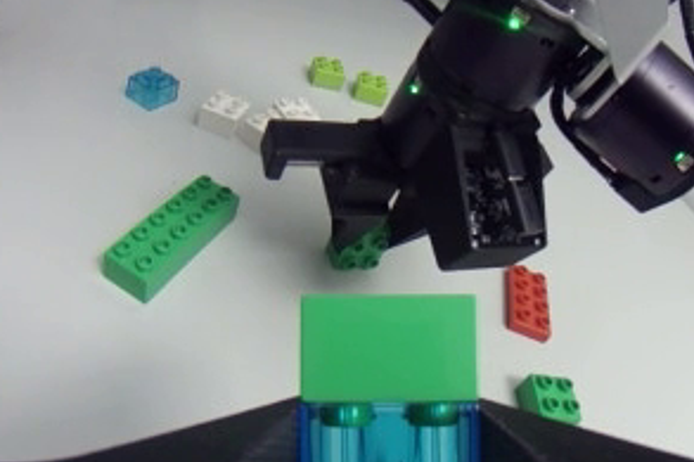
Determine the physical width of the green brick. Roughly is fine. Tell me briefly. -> About 0.02m across.
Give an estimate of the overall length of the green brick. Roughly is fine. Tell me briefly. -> About 0.03m, I think.
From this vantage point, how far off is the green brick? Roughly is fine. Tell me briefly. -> 0.10m.
